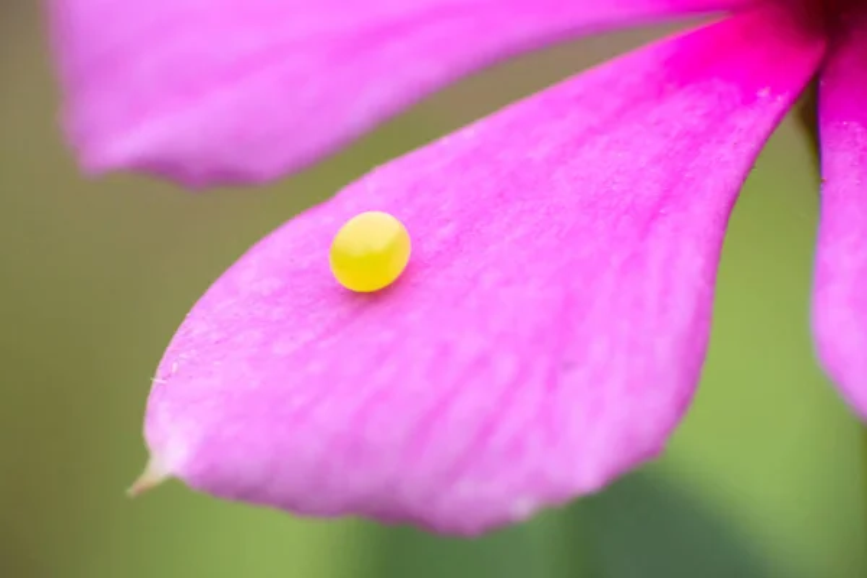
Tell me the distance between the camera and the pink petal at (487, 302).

The pink petal at (487, 302) sits about 37 millimetres away.

